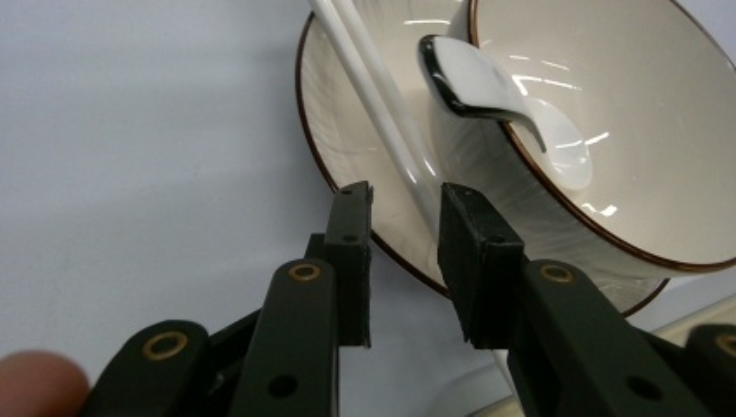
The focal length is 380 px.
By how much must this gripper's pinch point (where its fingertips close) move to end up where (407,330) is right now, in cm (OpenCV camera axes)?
(0.5, 4.4, 3.0)

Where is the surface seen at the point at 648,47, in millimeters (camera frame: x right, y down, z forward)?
(111, -64, 148)

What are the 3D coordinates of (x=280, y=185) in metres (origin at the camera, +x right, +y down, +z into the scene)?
(-0.035, -0.009, 0.150)

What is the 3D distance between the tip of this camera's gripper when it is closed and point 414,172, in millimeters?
13

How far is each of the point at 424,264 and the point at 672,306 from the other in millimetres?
144

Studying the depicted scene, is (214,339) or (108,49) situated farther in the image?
(108,49)

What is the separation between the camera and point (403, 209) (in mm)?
148

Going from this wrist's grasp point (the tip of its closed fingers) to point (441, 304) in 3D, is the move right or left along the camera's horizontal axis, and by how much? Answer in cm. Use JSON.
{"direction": "right", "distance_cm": 1.9}

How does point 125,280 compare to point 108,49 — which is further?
point 108,49

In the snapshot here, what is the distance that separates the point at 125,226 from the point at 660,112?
0.668ft

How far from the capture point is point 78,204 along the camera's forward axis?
0.417 ft

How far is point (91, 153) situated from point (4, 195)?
2.7 centimetres

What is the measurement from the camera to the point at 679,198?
125 millimetres

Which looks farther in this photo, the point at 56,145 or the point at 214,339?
the point at 56,145

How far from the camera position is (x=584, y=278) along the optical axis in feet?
0.225

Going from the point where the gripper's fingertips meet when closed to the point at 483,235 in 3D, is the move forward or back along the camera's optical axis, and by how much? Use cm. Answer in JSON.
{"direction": "back", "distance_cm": 3.8}

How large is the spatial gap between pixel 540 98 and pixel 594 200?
0.052 m

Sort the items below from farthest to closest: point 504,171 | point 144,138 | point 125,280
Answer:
1. point 144,138
2. point 125,280
3. point 504,171

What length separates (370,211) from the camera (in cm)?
9.6

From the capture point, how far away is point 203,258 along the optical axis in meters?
0.132

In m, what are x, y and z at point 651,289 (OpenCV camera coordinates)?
(0.102, 0.029, 0.135)

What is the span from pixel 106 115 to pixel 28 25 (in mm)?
50

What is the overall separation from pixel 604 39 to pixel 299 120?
0.425 ft

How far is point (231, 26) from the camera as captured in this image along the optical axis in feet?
0.572

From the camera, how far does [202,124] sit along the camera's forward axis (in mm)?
151

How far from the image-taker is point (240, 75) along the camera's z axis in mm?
165

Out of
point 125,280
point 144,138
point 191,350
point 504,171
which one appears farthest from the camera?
point 144,138
